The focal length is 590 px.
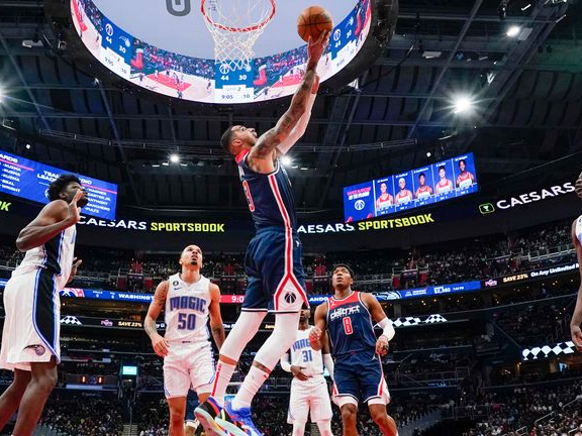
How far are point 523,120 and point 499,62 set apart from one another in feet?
17.7

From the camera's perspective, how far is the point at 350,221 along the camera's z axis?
29.8 metres

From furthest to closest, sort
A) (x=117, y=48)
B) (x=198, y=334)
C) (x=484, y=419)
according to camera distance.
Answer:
(x=484, y=419) → (x=117, y=48) → (x=198, y=334)

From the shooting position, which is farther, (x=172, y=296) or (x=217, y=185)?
(x=217, y=185)

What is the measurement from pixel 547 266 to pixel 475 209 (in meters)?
4.69

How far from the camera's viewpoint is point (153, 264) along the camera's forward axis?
118 ft

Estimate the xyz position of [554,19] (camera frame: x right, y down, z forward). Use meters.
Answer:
(8.58, -6.49, 19.73)

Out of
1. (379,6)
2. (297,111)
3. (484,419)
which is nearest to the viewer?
(297,111)

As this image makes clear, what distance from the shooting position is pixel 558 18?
1958 centimetres

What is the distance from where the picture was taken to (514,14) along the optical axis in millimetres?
19751

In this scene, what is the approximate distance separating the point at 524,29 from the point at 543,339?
1515cm

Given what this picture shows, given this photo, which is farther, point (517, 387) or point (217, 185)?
point (217, 185)

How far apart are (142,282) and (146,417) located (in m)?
8.32

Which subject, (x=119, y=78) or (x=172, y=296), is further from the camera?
(x=119, y=78)

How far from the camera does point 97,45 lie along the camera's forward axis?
17.6 metres

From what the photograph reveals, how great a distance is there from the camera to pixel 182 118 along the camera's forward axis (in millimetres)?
25288

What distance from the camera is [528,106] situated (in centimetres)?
2628

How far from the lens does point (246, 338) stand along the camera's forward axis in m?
4.99

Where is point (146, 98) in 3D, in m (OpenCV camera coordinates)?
(-4.98, -4.11, 20.05)

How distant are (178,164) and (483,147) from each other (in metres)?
15.6

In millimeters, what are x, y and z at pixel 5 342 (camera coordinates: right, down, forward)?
(-2300, 1006, 4656)

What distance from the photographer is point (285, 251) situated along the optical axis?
4.91 m

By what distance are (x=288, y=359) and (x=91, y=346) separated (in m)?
11.5
